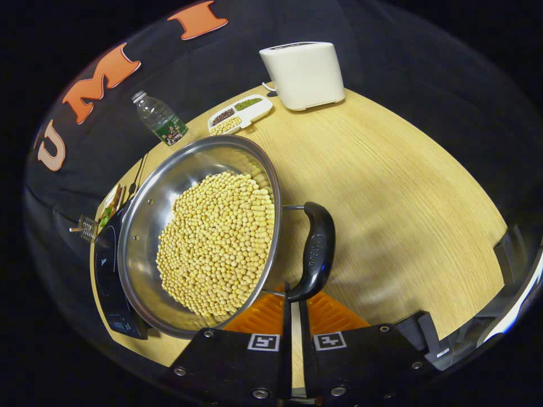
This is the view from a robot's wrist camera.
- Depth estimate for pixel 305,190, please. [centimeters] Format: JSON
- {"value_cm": 21}
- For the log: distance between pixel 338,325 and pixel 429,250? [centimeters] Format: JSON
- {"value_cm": 13}
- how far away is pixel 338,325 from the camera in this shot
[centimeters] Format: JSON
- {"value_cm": 7}
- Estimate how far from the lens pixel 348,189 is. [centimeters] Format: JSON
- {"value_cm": 19}
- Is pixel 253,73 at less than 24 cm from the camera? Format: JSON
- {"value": false}
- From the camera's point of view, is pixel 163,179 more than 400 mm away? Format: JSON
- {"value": false}
